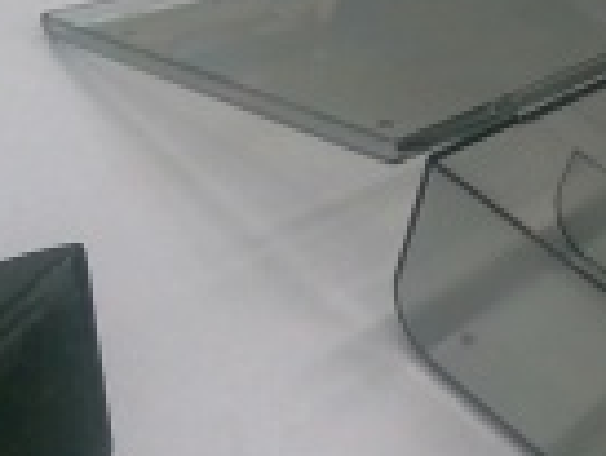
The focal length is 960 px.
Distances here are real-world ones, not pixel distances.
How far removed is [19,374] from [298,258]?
0.140m

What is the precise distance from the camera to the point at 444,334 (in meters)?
0.192

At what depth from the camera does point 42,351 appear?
0.082 meters

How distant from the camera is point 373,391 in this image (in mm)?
192

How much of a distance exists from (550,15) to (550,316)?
7.56 inches

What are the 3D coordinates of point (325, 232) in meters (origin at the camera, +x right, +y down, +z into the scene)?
(0.006, 0.001, 0.226)

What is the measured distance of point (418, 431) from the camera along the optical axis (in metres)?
0.186

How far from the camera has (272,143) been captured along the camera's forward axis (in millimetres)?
249

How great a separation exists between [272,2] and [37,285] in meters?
0.232

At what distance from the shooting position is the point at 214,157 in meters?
0.241

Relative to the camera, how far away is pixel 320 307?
0.680ft

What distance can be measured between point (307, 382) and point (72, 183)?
73 millimetres

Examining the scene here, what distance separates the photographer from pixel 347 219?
23.1 centimetres

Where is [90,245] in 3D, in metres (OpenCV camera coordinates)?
(-0.043, 0.004, 0.210)

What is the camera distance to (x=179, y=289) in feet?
0.670

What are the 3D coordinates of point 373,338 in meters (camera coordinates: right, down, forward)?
(0.015, 0.023, 0.203)
